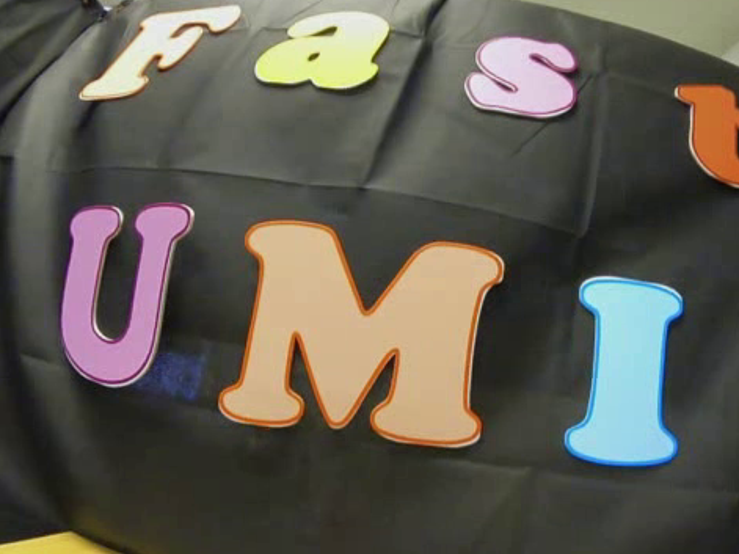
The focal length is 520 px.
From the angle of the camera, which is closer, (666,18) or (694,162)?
(694,162)

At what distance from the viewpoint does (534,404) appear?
63.6 centimetres

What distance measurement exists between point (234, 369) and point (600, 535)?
589 millimetres

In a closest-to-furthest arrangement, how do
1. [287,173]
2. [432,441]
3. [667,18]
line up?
[432,441] → [287,173] → [667,18]

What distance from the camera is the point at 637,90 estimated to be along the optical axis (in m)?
0.811

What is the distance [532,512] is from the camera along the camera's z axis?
57.9 cm

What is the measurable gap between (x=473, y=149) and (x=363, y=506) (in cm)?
63.4

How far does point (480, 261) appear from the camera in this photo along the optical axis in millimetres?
711

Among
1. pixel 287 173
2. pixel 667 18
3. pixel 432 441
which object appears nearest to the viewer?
pixel 432 441

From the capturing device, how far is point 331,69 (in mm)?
822

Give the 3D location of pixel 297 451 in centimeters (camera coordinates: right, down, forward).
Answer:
(-11.2, 27.3, 67.4)

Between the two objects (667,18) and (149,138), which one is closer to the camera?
(149,138)

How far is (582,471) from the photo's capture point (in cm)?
58.4

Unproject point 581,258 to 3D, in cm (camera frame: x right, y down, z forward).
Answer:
(31.0, -4.0, 70.1)

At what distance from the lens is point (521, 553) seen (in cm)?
56.2

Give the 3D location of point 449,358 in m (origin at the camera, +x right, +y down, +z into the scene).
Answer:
(0.109, 0.127, 0.675)

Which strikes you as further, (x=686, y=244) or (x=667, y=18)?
(x=667, y=18)

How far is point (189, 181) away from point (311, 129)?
0.211 m

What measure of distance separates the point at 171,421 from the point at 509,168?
2.200 ft

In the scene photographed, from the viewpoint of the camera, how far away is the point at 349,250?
0.736 m

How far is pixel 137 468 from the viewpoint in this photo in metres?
0.676

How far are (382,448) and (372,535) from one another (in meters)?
0.147

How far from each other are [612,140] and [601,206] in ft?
0.527
